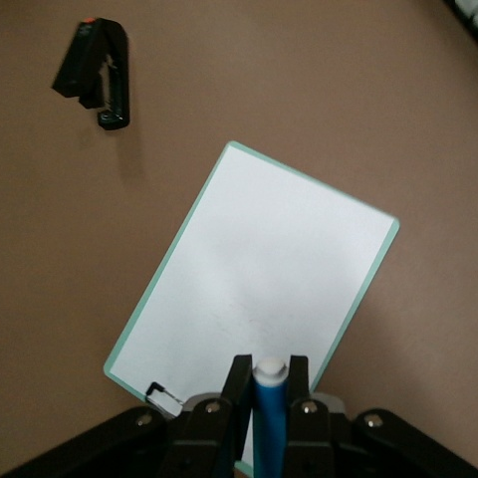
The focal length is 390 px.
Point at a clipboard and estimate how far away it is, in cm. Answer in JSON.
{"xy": [257, 290], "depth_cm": 42.5}
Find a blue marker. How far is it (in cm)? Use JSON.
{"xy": [271, 423], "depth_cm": 15.2}
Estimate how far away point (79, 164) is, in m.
0.49
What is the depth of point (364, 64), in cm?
44.4
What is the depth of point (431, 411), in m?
0.38
